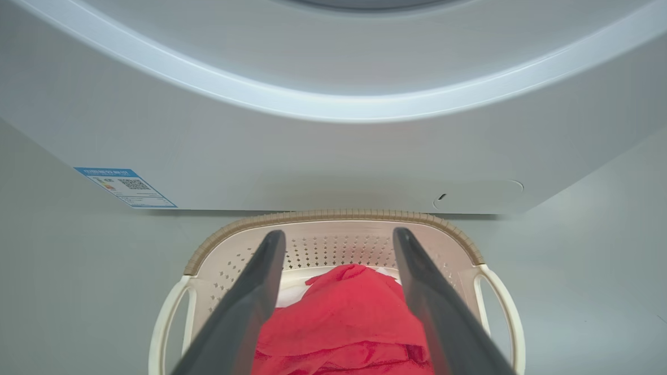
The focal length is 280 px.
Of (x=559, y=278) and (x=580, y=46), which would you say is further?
(x=559, y=278)

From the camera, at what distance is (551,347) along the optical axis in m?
0.367

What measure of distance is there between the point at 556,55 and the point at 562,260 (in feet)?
1.329

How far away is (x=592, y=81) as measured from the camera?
19.0cm

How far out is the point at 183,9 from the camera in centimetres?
15.0

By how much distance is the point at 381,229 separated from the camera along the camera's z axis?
0.277 metres

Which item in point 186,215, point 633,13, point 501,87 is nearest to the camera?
point 633,13

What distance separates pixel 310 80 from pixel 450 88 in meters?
0.101

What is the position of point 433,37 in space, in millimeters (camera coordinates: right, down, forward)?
(62, -92, 173)

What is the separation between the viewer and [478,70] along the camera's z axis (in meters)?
0.188

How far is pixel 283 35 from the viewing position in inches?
6.53

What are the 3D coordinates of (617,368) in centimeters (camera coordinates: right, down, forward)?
(43.5, 27.5, 37.1)

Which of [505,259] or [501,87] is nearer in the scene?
[501,87]

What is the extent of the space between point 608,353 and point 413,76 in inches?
20.84

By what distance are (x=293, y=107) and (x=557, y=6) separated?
0.171 metres

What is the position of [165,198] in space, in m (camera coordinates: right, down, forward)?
(-0.202, 0.013, 0.330)

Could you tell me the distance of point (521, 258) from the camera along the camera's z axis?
0.414 meters

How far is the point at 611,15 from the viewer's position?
0.148 meters

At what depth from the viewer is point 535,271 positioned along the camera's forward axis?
41.1 centimetres

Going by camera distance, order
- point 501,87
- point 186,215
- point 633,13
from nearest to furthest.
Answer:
point 633,13 → point 501,87 → point 186,215

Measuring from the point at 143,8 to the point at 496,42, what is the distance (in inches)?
7.99

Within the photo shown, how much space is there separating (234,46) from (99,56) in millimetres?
86

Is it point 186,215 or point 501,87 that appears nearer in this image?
point 501,87
